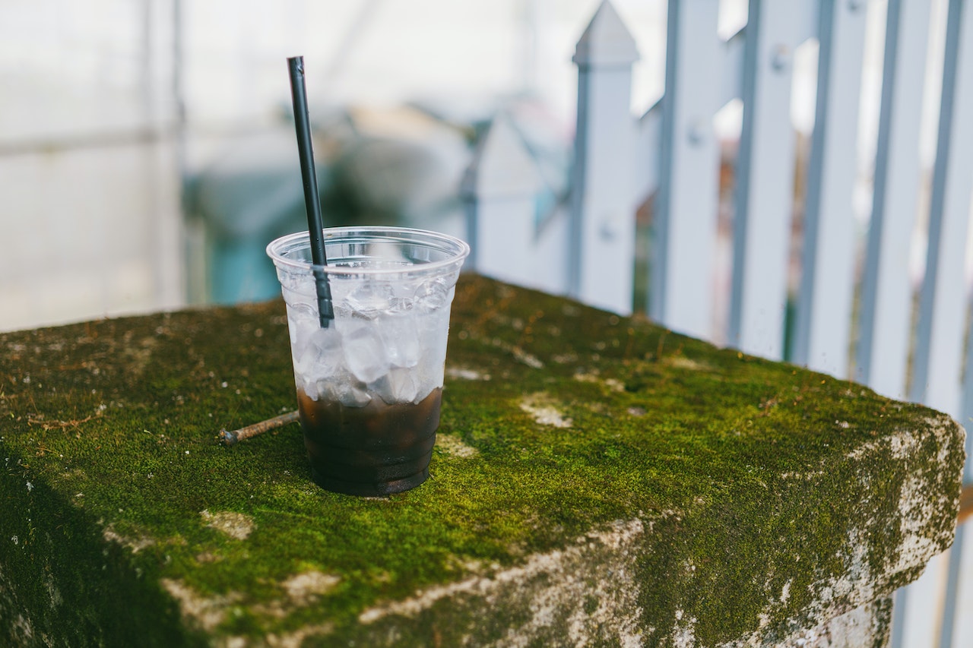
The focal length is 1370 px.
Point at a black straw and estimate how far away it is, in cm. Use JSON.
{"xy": [310, 189], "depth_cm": 63.9}
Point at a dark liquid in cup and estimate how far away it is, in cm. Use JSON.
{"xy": [370, 444], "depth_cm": 64.4}
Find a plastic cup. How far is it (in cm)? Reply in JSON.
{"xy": [370, 352], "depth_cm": 62.9}
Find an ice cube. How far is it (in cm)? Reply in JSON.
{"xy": [401, 336], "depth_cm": 63.3}
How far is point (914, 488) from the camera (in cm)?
75.5
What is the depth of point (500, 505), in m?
0.66
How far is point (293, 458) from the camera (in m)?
0.70
